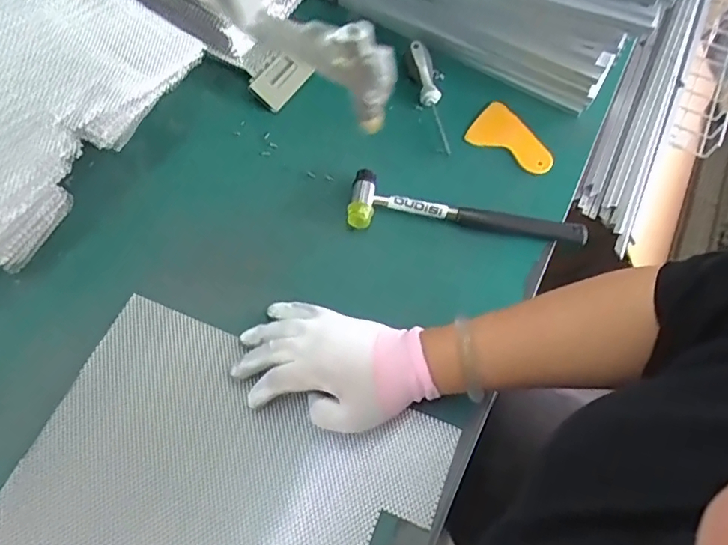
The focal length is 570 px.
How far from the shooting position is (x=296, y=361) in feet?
1.555

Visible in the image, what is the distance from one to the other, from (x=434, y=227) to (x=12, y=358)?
16.70 inches

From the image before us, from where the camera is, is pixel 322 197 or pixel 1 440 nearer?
pixel 1 440

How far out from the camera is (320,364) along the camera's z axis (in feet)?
1.536

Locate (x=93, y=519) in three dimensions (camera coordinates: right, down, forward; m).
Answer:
(-0.220, 0.201, 0.465)

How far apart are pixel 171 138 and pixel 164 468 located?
35.4 centimetres

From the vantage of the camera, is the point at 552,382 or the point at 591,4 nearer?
the point at 552,382

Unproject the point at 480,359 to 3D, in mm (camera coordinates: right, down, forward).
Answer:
(94, 70, 460)

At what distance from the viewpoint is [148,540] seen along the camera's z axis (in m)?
0.461

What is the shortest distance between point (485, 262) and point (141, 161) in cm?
38.7

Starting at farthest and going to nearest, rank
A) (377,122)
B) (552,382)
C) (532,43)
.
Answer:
(532,43)
(552,382)
(377,122)

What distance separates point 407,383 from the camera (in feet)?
1.561

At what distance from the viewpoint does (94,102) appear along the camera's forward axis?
1.804 feet

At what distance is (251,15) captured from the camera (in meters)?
0.235

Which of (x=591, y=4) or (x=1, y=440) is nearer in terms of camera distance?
(x=1, y=440)

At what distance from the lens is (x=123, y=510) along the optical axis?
18.54 inches

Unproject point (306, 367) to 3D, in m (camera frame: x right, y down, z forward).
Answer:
(-0.047, 0.078, 0.470)

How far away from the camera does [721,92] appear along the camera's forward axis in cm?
93.3

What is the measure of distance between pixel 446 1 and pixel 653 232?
0.685 m

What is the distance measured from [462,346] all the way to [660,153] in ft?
2.035

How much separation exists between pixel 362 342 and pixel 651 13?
41.6 centimetres

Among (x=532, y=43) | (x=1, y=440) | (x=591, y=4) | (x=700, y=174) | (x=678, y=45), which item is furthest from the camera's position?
(x=700, y=174)

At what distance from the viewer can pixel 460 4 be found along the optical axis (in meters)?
0.607
